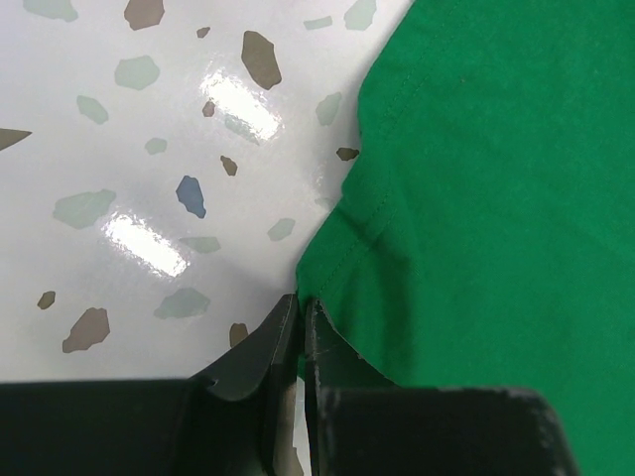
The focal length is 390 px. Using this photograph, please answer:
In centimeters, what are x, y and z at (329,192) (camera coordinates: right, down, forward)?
(0.2, -1.9, 15.0)

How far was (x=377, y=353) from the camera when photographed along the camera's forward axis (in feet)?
0.515

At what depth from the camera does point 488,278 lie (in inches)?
6.41

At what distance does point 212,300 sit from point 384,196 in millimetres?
77

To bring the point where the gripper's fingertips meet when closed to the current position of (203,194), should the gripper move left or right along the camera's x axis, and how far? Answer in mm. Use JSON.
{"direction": "left", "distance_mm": 36}

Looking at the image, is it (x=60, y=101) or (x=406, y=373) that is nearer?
(x=60, y=101)

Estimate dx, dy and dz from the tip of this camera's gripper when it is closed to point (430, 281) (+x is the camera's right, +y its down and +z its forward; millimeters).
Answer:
(52, -8, 10)

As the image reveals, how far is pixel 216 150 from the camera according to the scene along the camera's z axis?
142 mm

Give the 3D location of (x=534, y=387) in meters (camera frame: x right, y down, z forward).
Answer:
(0.095, 0.066, 0.172)

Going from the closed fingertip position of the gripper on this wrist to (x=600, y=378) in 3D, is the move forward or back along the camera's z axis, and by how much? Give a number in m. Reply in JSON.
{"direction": "forward", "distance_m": 0.028}

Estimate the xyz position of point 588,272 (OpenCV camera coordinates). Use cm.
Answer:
(11.7, 1.4, 16.9)

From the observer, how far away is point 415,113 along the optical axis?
0.491 ft

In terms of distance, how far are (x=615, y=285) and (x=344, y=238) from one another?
0.127 metres

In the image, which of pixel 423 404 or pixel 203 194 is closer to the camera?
pixel 423 404

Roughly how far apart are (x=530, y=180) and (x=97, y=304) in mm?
177

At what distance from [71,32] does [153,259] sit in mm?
82

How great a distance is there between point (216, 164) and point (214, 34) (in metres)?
0.046

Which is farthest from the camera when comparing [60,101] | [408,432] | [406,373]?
[406,373]

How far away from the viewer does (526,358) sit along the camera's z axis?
0.557ft

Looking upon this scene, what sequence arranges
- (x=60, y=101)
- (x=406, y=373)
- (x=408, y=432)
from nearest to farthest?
(x=408, y=432) < (x=60, y=101) < (x=406, y=373)

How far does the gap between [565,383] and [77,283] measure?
208 millimetres

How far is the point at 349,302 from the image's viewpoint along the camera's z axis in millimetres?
152

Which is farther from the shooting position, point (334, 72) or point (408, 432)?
point (334, 72)

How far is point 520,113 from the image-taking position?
15.6cm

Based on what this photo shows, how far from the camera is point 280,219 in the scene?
148mm

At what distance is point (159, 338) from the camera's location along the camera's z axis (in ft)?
0.478

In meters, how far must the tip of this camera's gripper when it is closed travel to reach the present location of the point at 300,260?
0.017
